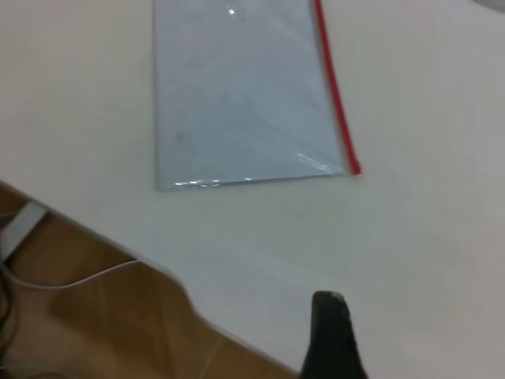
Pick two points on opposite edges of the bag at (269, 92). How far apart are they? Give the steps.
Physical span: about 23.4 cm
Opposite edges: (154, 95), (338, 91)
Apparent span = sqrt((338 - 154)^2 + (95 - 91)^2) = 184 px
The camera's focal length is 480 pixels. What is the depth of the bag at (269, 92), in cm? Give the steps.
Distance = focal length * physical span / apparent span = 480 * 23.4 / 184 = 61.0 cm
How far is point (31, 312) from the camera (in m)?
1.325
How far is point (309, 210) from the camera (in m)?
0.538
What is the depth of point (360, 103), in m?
0.613
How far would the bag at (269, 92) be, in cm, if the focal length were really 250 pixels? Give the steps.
Distance = focal length * physical span / apparent span = 250 * 23.4 / 184 = 31.8 cm
